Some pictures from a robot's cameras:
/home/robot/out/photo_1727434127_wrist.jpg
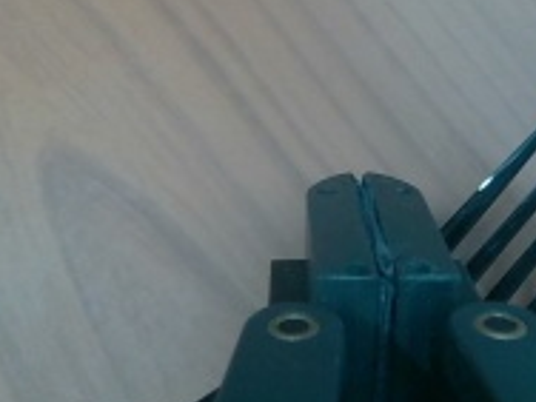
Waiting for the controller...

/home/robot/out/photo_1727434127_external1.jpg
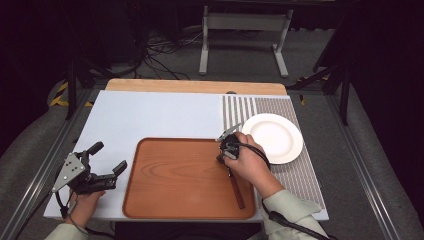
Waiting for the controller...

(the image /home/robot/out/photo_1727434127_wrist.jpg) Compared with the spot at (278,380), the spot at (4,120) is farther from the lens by 6.6 cm.
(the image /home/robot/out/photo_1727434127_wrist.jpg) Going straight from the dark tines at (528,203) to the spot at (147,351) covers 7.5 cm.
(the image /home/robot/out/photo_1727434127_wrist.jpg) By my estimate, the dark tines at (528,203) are 11.1 cm from the camera.
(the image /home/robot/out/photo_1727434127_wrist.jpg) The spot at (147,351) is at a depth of 11.6 cm.
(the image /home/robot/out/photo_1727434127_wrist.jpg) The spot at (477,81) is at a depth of 11.7 cm.
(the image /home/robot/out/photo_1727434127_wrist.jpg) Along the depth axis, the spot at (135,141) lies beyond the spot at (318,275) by 4.7 cm.
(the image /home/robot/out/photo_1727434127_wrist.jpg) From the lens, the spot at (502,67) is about 11.7 cm away.
